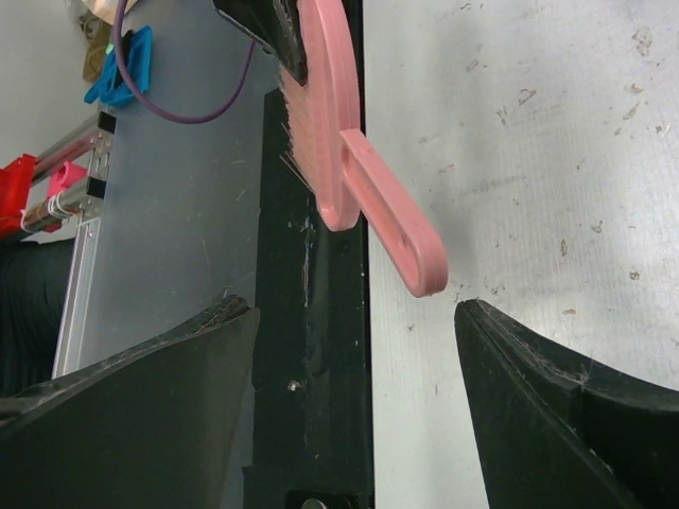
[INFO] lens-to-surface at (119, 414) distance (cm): 7
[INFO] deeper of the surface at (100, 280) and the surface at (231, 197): surface at (100, 280)
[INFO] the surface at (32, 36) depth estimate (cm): 218
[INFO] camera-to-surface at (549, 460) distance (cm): 8
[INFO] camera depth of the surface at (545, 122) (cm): 32
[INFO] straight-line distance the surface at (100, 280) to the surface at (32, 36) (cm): 211
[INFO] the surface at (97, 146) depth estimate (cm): 80
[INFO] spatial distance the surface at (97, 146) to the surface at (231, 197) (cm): 40
